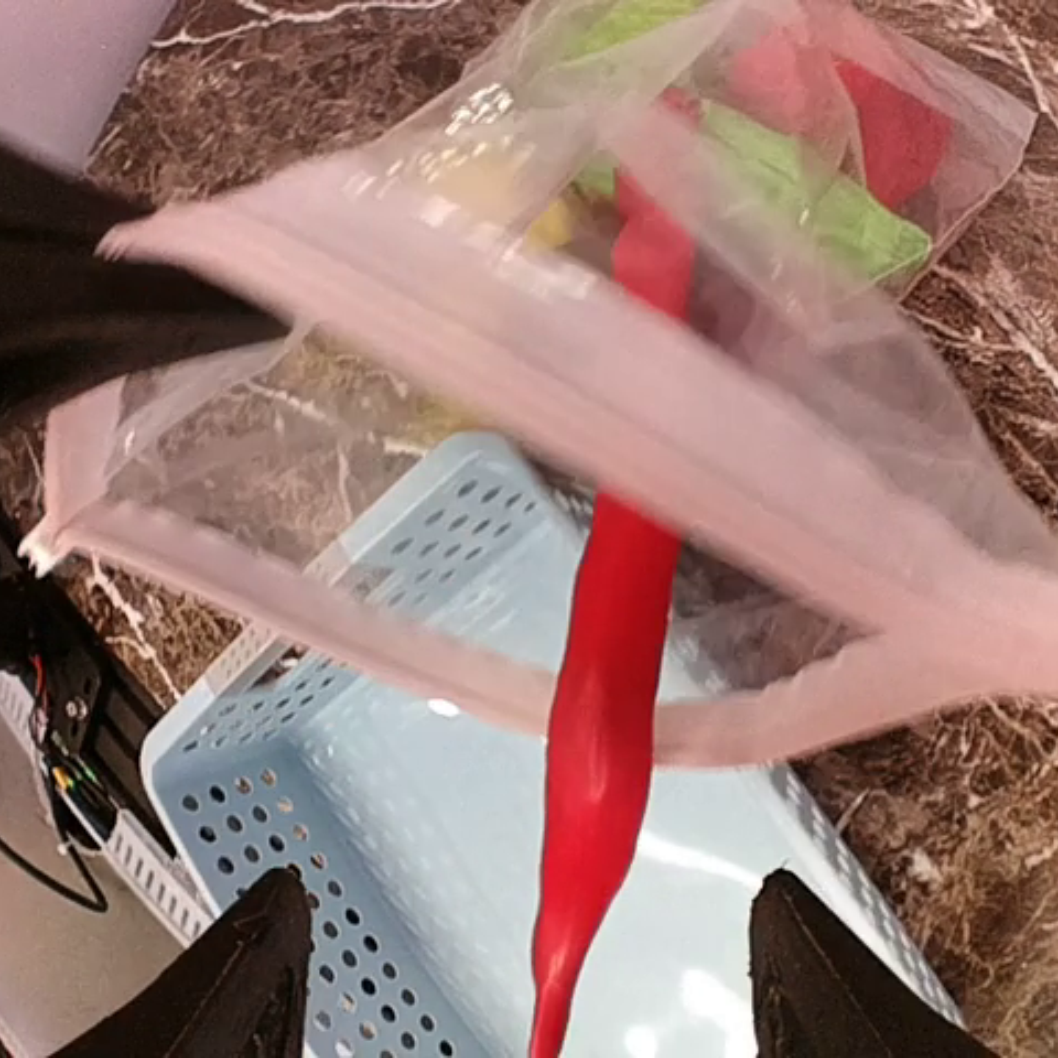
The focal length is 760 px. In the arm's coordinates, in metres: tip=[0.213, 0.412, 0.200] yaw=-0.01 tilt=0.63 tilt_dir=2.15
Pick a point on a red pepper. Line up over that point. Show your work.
Red pepper: pixel (605, 699)
Spot straight below the gripper: (620, 818)
Gap right in the image ≈ -0.002 m
Gap up in the image ≈ 0.024 m
Image right, in the arm's axes = (cos(yaw), sin(yaw)) = (cos(-0.01), sin(-0.01)) = (1.000, -0.010)
Image up, in the arm's axes = (-sin(yaw), cos(yaw)) = (0.010, 1.000)
Move = gap right × image right + gap up × image up = -0.002 × (1.000, -0.010) + 0.024 × (0.010, 1.000) = (-0.002, 0.024) m
Goal = tip + move = (0.213, 0.412) + (-0.002, 0.024) = (0.211, 0.436) m
Length of the move = √((-0.002)² + 0.024²) = 0.024 m
Already lined up (within 0.02 m)? 0.024 ≥ 0.02, so no
